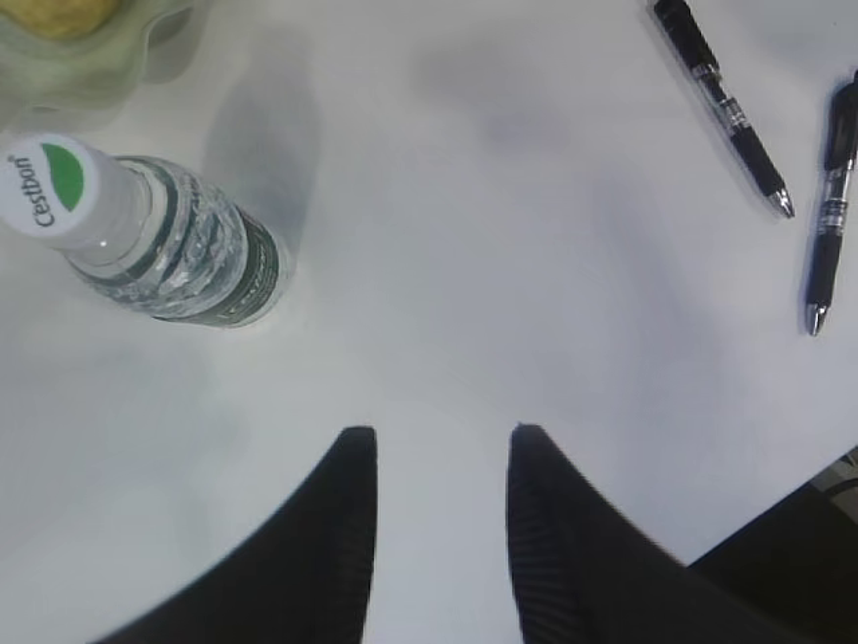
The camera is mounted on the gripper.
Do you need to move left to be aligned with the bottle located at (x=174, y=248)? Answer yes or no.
yes
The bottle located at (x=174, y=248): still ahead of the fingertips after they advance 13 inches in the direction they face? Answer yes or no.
no
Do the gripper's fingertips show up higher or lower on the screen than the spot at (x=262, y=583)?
higher
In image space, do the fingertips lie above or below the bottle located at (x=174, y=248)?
below
